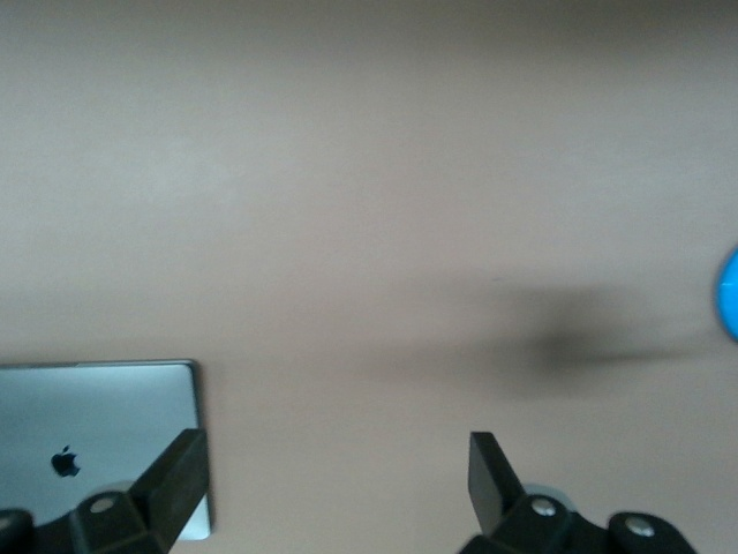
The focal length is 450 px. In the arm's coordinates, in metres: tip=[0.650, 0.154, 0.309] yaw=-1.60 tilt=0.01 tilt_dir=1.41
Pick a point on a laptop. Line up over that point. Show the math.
Laptop: at (97, 426)
Spot straight below the gripper: (362, 300)
Offset right in the picture ≈ -0.293 m
Offset up in the picture ≈ -0.135 m
Picture right, in the arm's axes = (cos(yaw), sin(yaw)) = (cos(-1.60), sin(-1.60)) = (-0.029, -1.000)
Picture up, in the arm's axes = (-sin(yaw), cos(yaw)) = (1.000, -0.029)
Move = offset right · picture right + offset up · picture up = -0.293 · (-0.029, -1.000) + (-0.135) · (1.000, -0.029) = (-0.127, 0.297) m
Target = tip + move = (0.650, 0.154) + (-0.127, 0.297) = (0.523, 0.451) m
Distance to move = √((-0.127)² + 0.297²) = 0.323 m
Already lined up (within 0.02 m)? 0.323 ≥ 0.02, so no
